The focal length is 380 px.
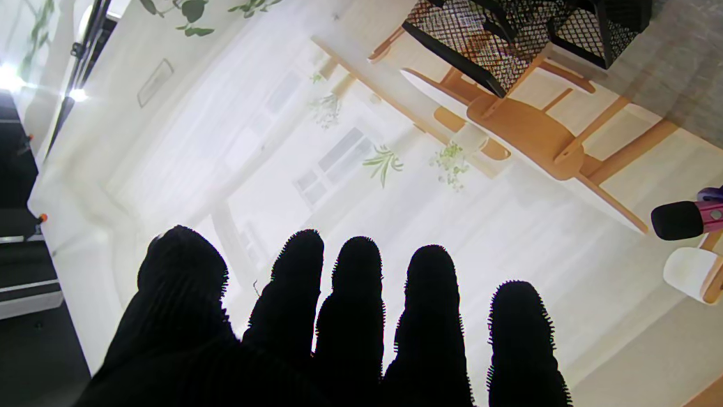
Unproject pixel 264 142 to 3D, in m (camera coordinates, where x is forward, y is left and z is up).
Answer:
(0.788, 0.202, 0.126)

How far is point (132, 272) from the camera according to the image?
85.0 centimetres

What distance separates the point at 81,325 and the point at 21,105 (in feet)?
3.412

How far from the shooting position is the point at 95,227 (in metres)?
0.965

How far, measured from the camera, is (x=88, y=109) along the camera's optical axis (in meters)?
1.085

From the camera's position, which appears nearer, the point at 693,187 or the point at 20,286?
the point at 693,187

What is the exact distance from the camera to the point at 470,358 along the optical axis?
1.489ft

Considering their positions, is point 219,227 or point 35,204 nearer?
point 219,227

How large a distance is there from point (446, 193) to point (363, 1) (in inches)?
17.38

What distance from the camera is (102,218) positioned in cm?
96.3

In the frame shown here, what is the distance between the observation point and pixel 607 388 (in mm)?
388

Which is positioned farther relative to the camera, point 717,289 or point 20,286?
point 20,286

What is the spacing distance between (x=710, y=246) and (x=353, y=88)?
1.797 ft

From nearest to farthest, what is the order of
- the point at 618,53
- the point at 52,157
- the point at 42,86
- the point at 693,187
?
1. the point at 618,53
2. the point at 693,187
3. the point at 52,157
4. the point at 42,86

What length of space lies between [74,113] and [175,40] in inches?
16.79

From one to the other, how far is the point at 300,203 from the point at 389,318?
26.0 cm

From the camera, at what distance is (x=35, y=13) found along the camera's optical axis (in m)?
1.401

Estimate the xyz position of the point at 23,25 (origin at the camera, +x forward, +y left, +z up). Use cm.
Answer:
(145.8, 134.9, 70.9)

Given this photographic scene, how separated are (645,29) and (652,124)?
189 mm

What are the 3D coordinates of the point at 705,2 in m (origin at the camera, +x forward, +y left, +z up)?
(0.231, -0.202, 0.118)

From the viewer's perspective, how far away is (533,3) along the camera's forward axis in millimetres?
278

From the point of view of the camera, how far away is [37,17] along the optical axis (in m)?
1.392

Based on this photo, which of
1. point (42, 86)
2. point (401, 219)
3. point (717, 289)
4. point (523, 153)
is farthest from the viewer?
point (42, 86)
